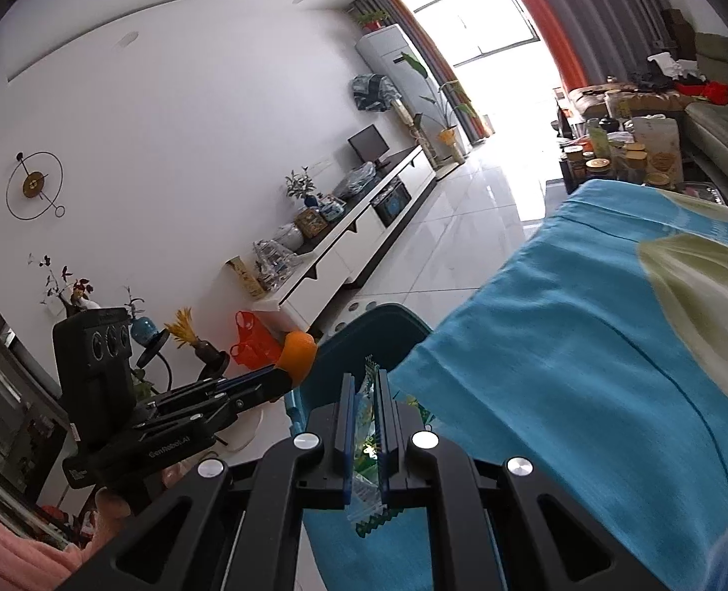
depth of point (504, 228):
5 ft
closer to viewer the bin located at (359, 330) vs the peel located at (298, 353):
the peel
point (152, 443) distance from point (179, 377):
5 ft
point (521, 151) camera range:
7 ft
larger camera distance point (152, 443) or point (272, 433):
point (272, 433)
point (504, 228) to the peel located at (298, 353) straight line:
5 ft
